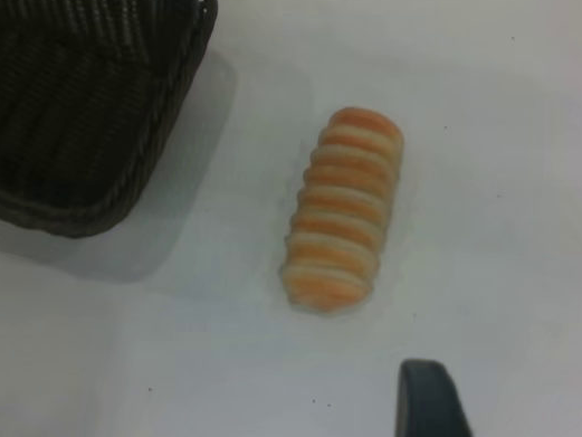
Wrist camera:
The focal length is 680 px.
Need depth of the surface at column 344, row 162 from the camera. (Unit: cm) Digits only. 45.7
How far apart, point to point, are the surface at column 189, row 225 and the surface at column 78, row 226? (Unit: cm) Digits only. 10.4
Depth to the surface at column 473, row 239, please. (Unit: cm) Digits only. 48.0
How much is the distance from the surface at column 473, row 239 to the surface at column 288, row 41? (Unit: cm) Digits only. 21.5
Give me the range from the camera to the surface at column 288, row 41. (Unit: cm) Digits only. 55.0
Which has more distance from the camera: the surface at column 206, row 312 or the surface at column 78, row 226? surface at column 206, row 312
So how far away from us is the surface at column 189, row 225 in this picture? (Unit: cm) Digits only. 48.9
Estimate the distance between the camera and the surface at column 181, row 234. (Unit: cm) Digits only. 48.6
